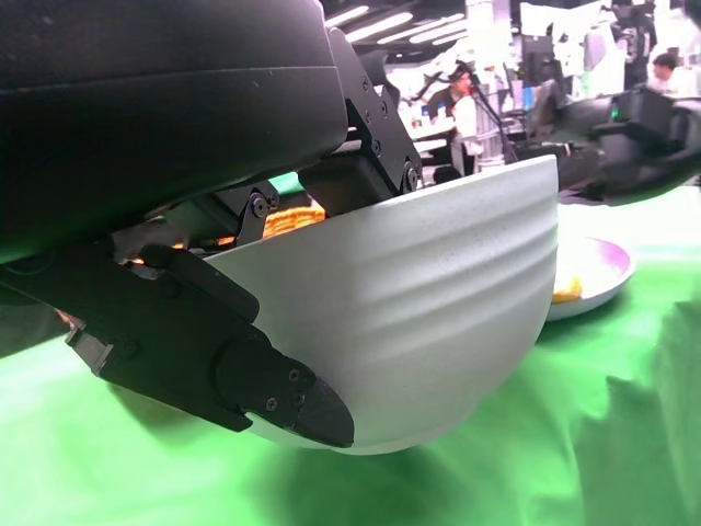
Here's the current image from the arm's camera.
Prompt: How far away does point x=584, y=306 sit from the point where this was shot?
Response: About 12.7 inches.

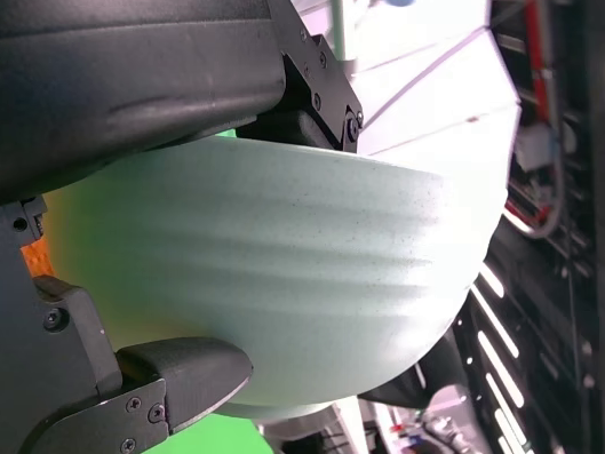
Prompt: How far away does point x=391, y=240 sit from the point where this was shot?
Response: About 5.7 inches.

